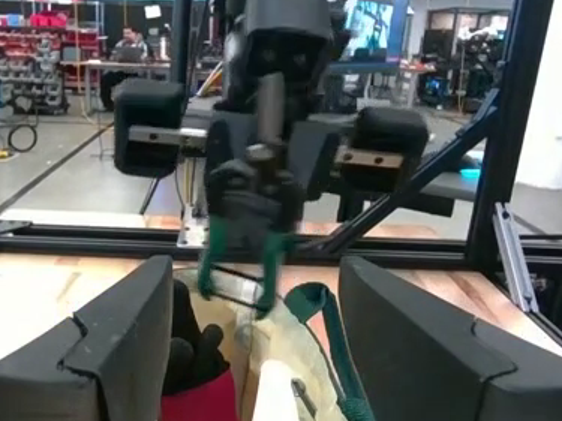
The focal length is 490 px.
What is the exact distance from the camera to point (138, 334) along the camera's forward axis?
0.072 metres

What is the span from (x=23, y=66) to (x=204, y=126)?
5.310 meters

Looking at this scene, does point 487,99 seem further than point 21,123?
No

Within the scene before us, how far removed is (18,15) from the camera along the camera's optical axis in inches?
180.11

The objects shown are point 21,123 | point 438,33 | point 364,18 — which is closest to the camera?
point 364,18

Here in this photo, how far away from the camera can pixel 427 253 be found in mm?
769

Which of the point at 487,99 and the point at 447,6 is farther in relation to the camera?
the point at 447,6

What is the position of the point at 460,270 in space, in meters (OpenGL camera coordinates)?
(0.258, -0.087, -0.754)

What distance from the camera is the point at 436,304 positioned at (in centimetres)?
8.4

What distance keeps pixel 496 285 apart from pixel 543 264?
100mm

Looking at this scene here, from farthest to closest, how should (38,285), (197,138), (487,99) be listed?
(487,99) → (38,285) → (197,138)

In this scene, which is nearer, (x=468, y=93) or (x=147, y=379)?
(x=147, y=379)

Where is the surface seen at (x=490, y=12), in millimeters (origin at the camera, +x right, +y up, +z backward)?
(2056, 1974, -5049)

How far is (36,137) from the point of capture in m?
4.406

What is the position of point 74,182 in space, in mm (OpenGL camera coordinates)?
(-1517, 207, -3374)

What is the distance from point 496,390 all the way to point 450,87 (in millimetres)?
5627

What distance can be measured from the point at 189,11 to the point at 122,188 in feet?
8.035

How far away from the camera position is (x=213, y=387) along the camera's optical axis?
1.070ft

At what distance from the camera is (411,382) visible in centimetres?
8.0

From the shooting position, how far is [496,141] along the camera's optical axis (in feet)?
2.281

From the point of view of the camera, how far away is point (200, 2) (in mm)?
1162

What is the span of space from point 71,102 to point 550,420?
5.730 m

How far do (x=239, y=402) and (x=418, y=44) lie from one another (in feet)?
17.872
